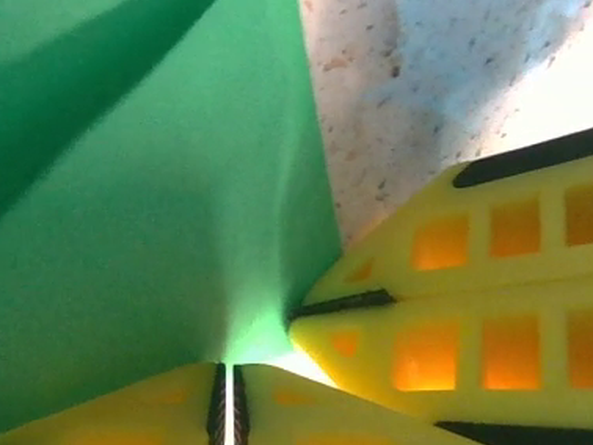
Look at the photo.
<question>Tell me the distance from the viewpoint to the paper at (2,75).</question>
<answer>5.3 centimetres</answer>
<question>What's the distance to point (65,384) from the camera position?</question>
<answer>7.6 centimetres</answer>
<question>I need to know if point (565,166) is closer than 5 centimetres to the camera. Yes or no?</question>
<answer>no</answer>
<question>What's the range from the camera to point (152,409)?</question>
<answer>7.4 centimetres</answer>
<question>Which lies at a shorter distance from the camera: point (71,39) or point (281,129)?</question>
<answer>point (71,39)</answer>
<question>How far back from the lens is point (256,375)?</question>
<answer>8.5 centimetres</answer>
